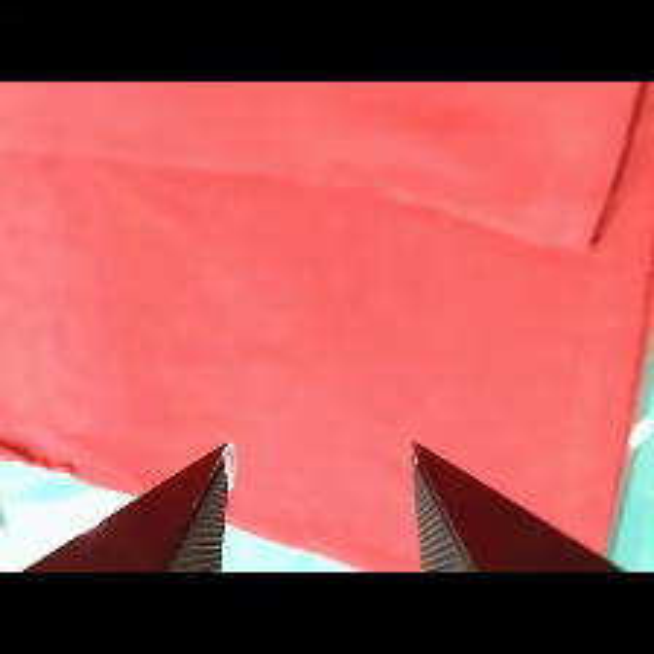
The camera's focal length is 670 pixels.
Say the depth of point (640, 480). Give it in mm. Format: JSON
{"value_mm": 265}
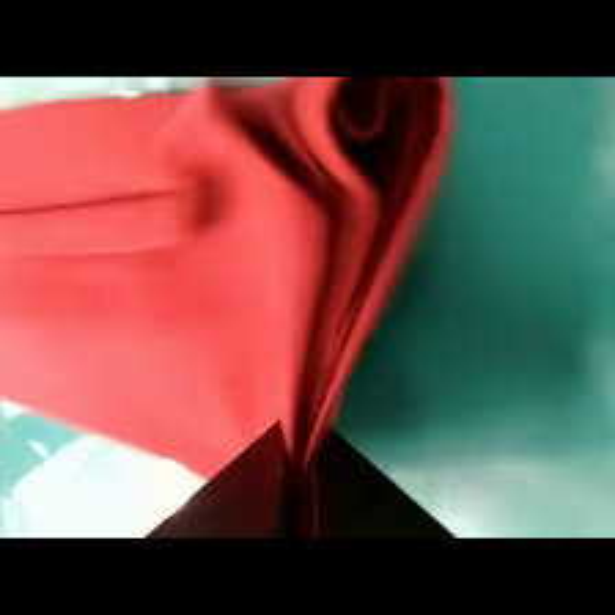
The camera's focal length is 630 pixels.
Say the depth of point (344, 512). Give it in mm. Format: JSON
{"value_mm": 111}
